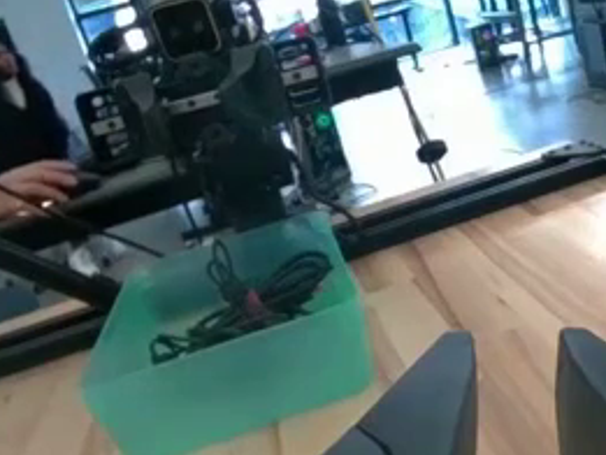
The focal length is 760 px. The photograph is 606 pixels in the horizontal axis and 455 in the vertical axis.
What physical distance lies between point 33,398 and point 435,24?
15.556 ft

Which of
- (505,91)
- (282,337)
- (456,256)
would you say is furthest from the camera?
(505,91)

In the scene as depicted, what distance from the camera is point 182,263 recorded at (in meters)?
0.731

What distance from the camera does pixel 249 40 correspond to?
1.984ft

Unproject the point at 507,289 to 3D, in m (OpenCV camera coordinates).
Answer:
(0.164, 0.049, 0.587)

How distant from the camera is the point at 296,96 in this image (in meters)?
0.589

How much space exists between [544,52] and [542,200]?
4.730m

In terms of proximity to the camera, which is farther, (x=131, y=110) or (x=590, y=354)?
(x=131, y=110)

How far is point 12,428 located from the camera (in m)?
0.643

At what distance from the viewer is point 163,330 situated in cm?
71.7

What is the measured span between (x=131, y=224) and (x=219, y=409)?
814mm

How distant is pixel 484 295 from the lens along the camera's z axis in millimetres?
587

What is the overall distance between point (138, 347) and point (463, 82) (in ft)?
15.700

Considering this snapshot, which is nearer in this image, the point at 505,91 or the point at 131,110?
the point at 131,110

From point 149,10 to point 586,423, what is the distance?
0.555 m

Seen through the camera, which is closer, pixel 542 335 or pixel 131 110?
pixel 542 335

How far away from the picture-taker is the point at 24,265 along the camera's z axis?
2.429 feet

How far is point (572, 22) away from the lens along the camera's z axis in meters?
4.998

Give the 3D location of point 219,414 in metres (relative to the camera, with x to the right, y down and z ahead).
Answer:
(-0.051, 0.120, 0.502)

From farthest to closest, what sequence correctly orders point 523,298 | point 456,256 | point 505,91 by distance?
point 505,91, point 456,256, point 523,298

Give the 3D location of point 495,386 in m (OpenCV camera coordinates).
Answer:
(0.121, 0.100, 0.458)

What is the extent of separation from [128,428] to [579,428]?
17.63 inches

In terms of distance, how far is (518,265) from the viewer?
0.618 metres
